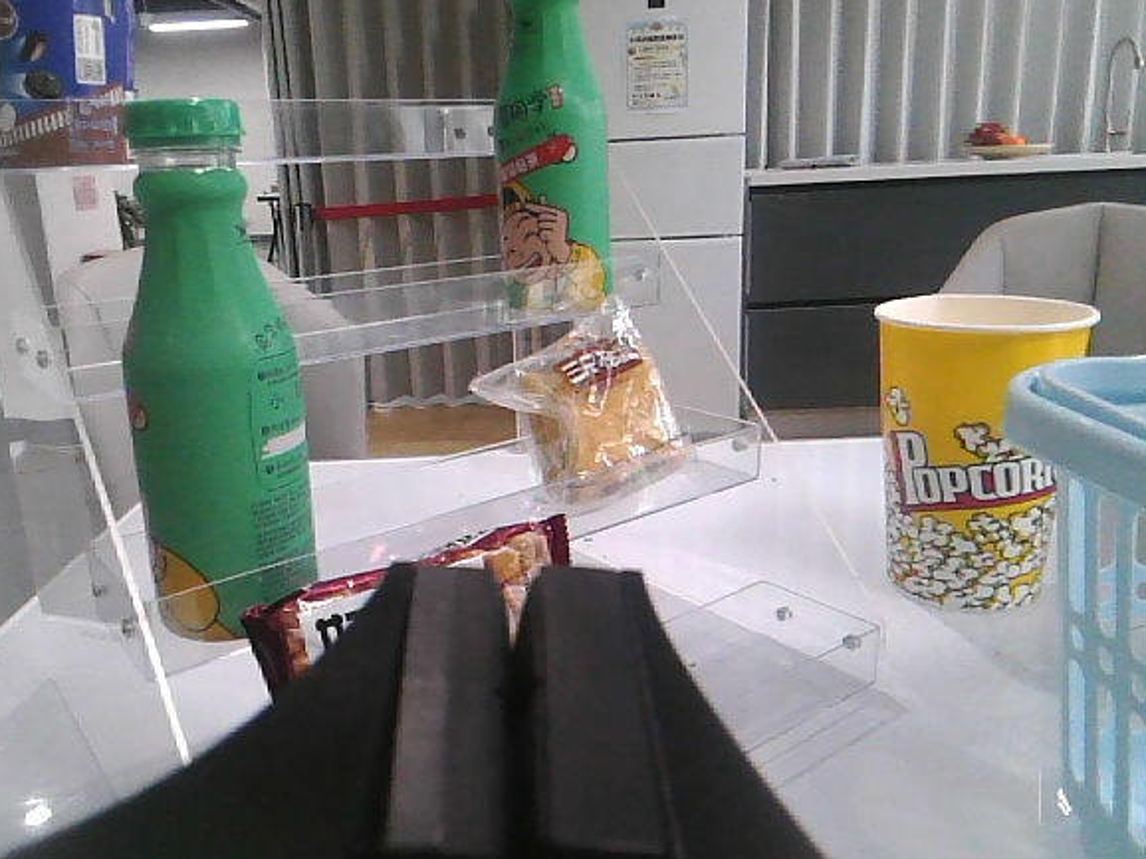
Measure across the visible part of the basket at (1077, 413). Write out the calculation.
True size ≈ 18.1 cm
Edge pixels: (1077, 360), (1077, 812)
Apparent size = 812 − 360 = 452 px
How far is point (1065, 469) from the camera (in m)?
0.330
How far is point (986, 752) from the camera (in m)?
0.455
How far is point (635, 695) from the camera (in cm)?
8.9
